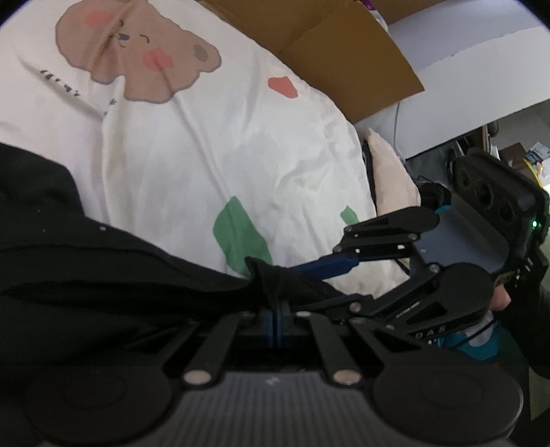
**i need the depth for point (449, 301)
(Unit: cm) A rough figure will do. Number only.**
13

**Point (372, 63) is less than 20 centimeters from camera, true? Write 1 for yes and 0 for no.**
0

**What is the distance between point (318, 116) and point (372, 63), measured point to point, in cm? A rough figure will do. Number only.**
18

